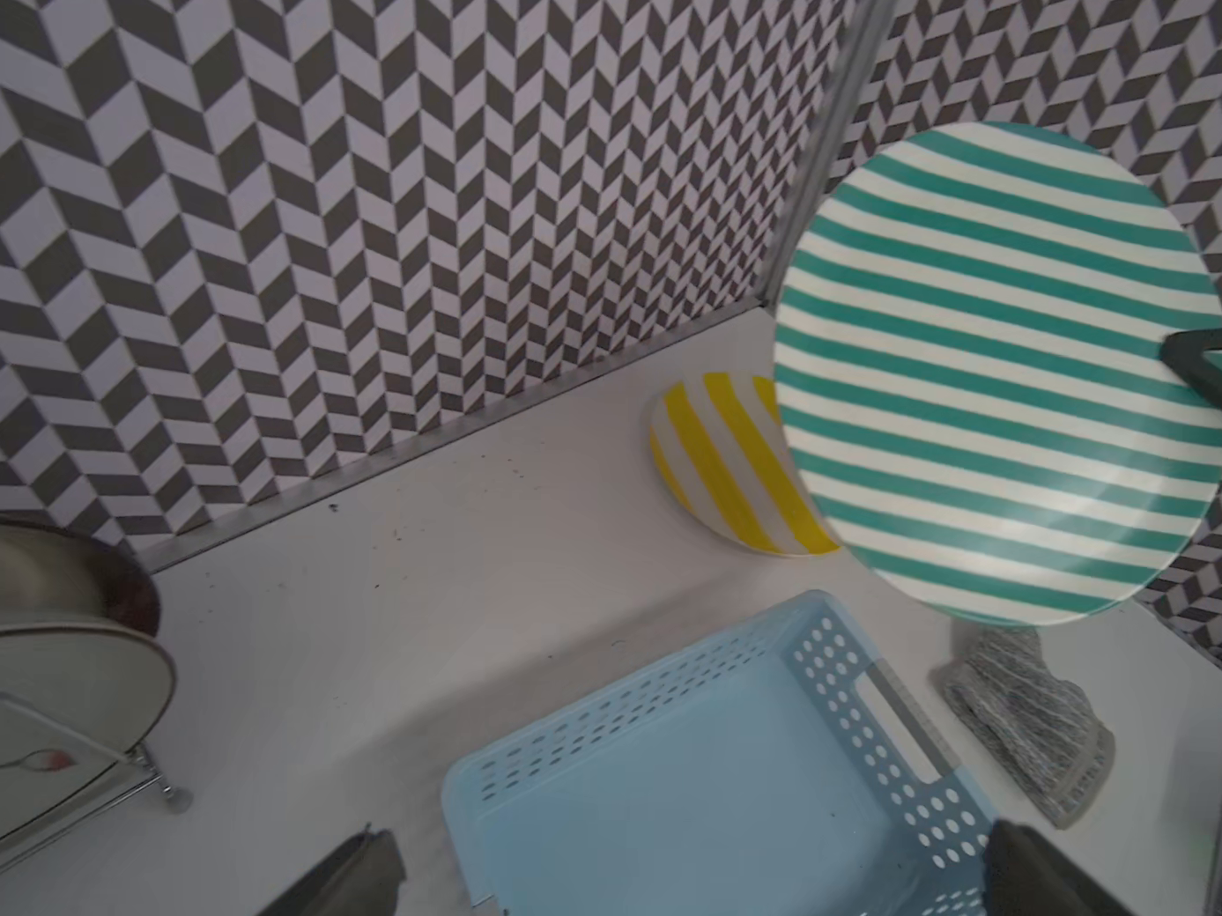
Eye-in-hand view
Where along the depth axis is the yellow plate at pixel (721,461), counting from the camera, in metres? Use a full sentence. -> The yellow plate at pixel (721,461) sits 0.642 metres from the camera.
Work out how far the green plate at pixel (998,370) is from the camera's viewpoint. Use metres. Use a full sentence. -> The z-distance from the camera to the green plate at pixel (998,370) is 0.313 metres.
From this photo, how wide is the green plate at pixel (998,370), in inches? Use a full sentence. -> The true width of the green plate at pixel (998,370) is 8.1 inches.
